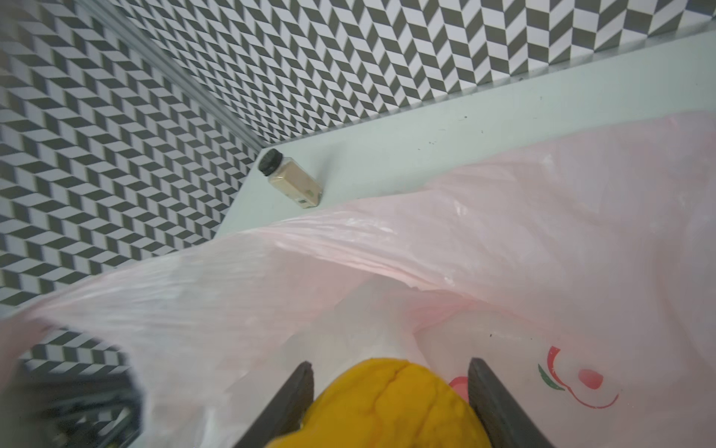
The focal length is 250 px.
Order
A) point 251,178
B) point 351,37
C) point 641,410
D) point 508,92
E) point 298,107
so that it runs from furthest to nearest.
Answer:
point 251,178
point 298,107
point 351,37
point 508,92
point 641,410

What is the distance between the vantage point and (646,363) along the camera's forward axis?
177 millimetres

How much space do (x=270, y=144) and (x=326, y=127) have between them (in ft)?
0.764

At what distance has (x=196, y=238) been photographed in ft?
2.162

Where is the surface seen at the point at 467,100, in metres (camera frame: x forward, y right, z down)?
(0.375, 0.132, -0.186)

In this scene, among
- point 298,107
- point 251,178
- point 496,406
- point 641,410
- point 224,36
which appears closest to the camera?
point 496,406

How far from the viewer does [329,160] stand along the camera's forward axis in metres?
0.497

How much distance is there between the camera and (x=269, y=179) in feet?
1.334

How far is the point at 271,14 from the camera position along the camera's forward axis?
397mm

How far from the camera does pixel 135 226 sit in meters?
0.560

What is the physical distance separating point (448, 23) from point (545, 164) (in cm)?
22.4

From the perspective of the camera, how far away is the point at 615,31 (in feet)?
0.976

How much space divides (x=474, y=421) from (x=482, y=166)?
293 mm

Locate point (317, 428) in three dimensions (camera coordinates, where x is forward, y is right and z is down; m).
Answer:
(0.065, -0.016, 0.047)

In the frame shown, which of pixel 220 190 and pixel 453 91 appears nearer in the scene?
pixel 453 91

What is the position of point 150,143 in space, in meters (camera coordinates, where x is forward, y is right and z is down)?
(0.578, -0.531, -0.193)

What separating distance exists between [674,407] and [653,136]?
21.8cm

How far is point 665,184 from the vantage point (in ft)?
0.707

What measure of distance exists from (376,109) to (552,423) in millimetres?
493

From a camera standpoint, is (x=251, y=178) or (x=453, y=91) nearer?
(x=453, y=91)

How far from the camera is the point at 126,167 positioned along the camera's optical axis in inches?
21.49

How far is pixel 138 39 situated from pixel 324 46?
1.419 feet
